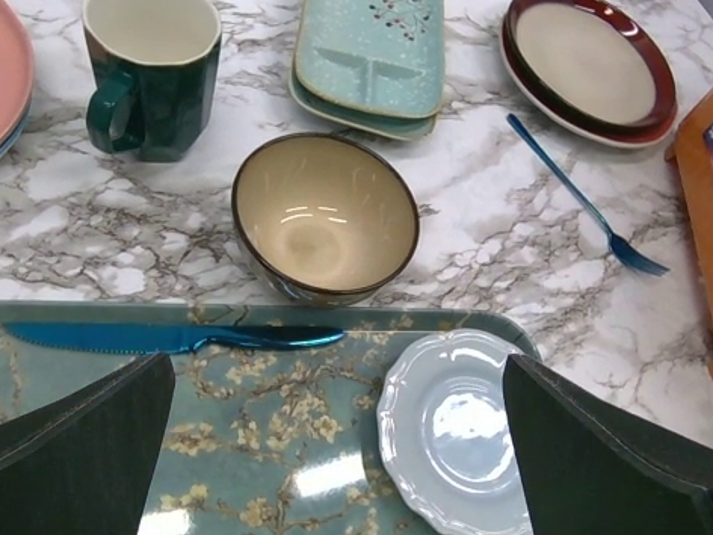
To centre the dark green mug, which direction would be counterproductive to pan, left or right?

Right.

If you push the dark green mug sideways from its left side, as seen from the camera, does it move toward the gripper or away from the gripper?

Toward the gripper.

